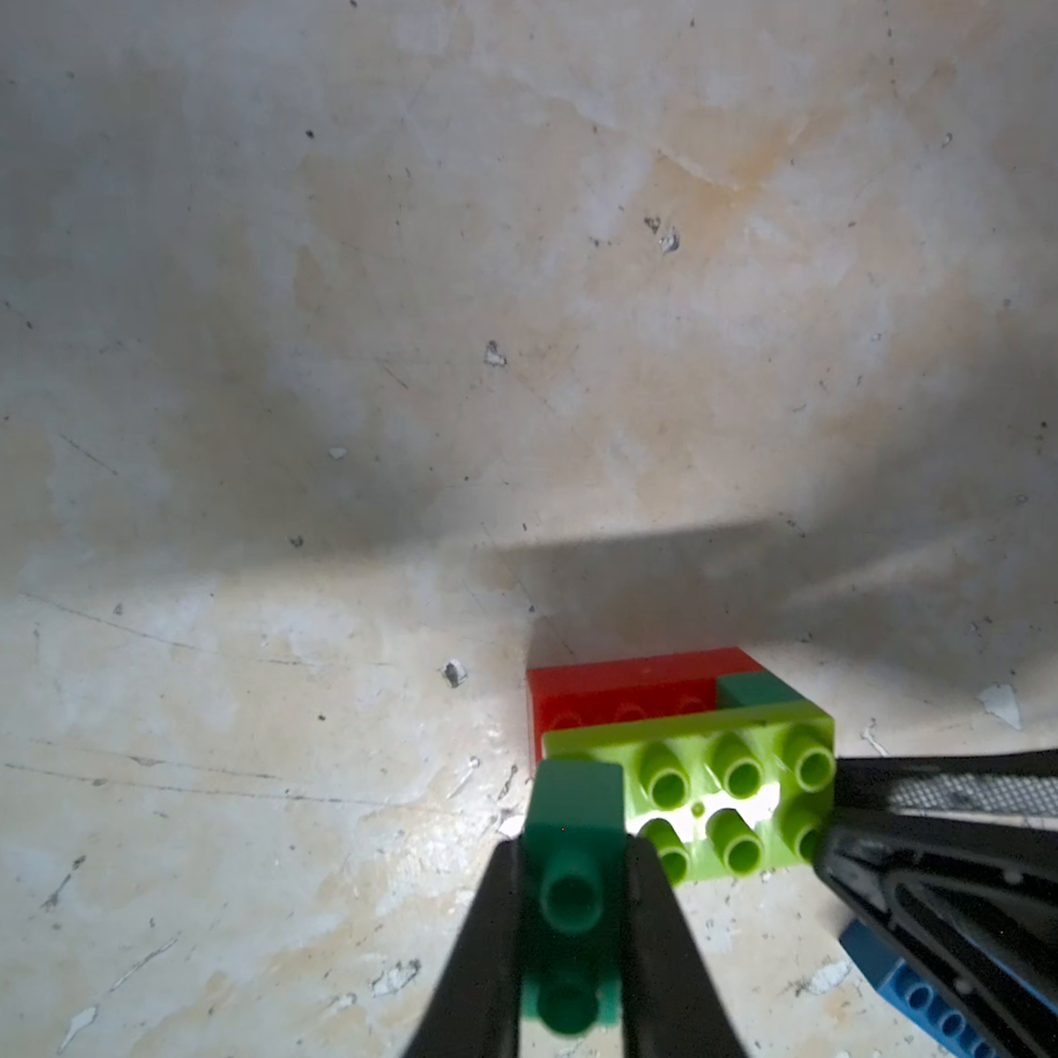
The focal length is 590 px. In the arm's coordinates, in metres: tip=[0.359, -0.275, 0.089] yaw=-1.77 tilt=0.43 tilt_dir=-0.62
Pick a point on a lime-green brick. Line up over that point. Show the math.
Lime-green brick: pixel (699, 808)
Where the gripper would land: (534, 702)
Error right in the picture ≈ 0.029 m
Error up in the picture ≈ -0.005 m
Picture right, in the arm's axes = (cos(yaw), sin(yaw)) = (cos(-1.77), sin(-1.77)) = (-0.198, -0.980)
Picture up, in the arm's axes = (-sin(yaw), cos(yaw)) = (0.980, -0.198)
Move = error right × picture right + error up × picture up = 0.029 × (-0.198, -0.980) + (-0.005) × (0.980, -0.198) = (-0.011, -0.027) m
Goal = tip + move = (0.359, -0.275) + (-0.011, -0.027) = (0.348, -0.302) m
Distance to move = √((-0.011)² + (-0.027)²) = 0.029 m
Lined up before the move (within 0.02 m)? 0.029 ≥ 0.02, so no
